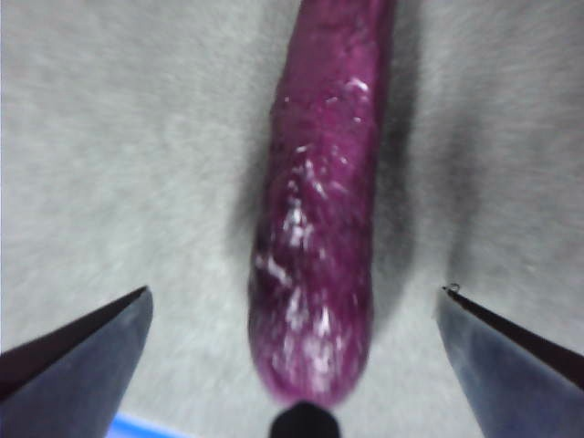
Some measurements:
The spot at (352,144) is 3.1 cm above the tabletop.
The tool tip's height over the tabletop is 2.5 cm.
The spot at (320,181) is 3.6 cm above the tabletop.
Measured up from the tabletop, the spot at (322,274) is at 3.9 cm.
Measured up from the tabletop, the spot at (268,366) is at 3.7 cm.
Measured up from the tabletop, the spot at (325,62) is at 2.9 cm.
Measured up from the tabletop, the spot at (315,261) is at 3.9 cm.
